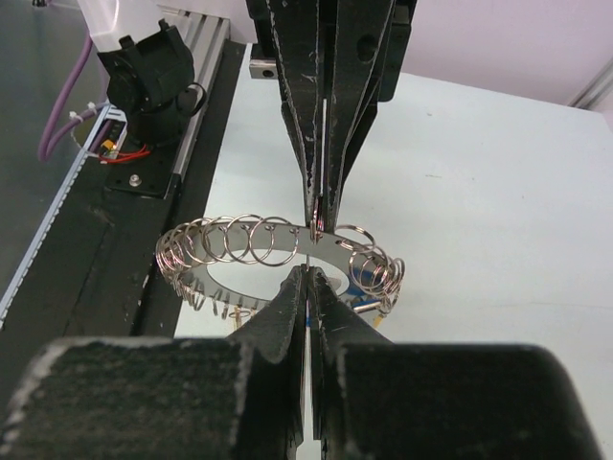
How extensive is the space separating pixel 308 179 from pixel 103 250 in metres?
0.338

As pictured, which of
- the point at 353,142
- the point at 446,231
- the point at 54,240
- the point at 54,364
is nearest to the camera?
the point at 54,364

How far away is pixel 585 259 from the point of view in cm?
53.0

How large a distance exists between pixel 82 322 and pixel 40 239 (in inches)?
4.49

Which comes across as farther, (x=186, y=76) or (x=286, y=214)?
(x=286, y=214)

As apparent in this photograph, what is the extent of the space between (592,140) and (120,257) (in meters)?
0.801

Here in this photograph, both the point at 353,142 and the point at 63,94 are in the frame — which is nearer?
the point at 353,142

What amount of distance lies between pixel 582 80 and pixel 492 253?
1.634 ft

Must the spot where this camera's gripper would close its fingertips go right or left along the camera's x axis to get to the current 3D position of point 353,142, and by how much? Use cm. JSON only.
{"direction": "right", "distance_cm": 2.1}

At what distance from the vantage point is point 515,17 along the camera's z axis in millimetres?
645

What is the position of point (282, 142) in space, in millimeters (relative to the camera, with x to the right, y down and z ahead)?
(-42, -132, 547)

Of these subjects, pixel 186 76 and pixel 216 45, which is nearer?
pixel 186 76

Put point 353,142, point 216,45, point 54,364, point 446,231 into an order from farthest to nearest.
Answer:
point 216,45
point 446,231
point 353,142
point 54,364

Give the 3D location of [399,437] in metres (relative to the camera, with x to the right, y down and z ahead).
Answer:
(0.007, 0.016, 0.030)

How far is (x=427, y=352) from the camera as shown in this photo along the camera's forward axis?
34mm

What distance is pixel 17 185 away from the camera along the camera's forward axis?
437mm

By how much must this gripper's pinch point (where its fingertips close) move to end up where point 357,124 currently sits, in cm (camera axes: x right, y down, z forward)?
(2.3, -6.6, 2.1)

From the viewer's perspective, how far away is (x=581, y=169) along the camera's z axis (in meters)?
0.633

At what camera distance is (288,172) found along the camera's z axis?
0.519 m

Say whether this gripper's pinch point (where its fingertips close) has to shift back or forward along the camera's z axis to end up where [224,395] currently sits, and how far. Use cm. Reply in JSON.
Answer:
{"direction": "back", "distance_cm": 11.8}

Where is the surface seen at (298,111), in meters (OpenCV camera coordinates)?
(-0.005, -0.050, 0.155)

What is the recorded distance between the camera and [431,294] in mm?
457

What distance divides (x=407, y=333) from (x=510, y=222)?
250 millimetres

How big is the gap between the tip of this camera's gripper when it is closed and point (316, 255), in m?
0.038

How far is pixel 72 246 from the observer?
0.408 meters

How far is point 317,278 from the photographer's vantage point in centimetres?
12.8

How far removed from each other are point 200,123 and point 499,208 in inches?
18.01
